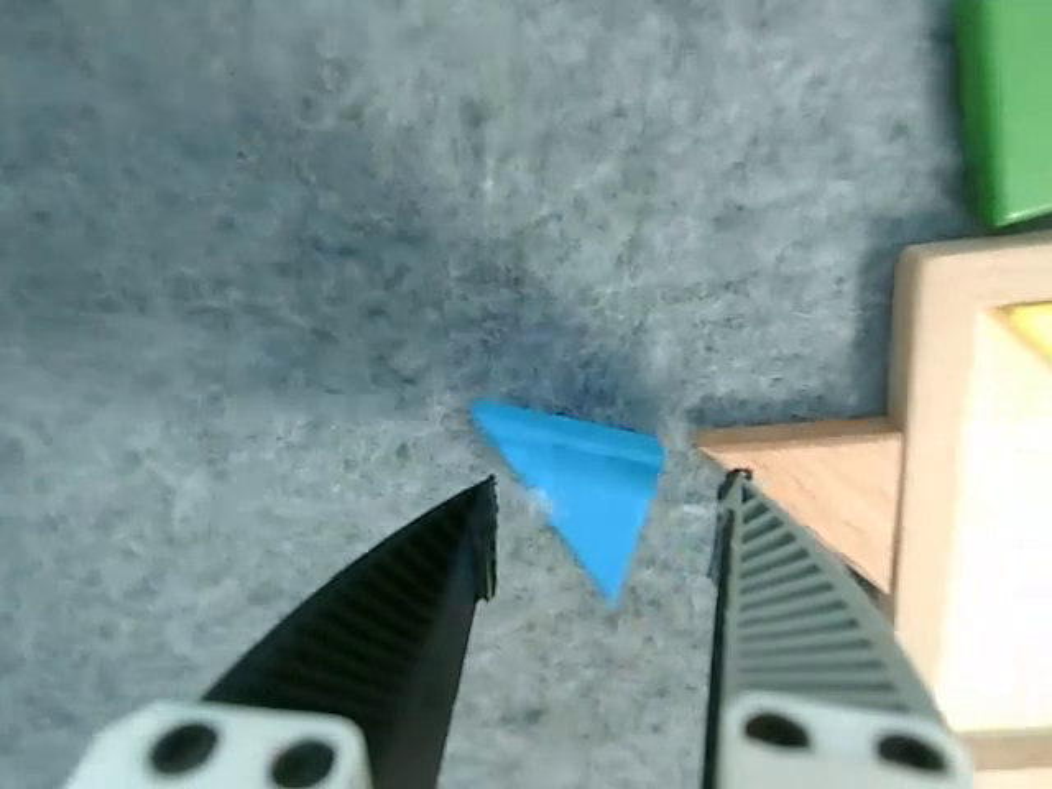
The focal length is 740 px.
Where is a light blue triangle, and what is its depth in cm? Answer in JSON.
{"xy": [579, 477], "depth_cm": 13.4}
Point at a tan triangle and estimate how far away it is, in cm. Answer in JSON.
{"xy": [814, 462], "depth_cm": 13.0}
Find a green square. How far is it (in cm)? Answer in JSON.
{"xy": [1006, 107], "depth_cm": 10.7}
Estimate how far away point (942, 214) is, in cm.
12.1
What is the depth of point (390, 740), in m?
0.08
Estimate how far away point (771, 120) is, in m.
0.12
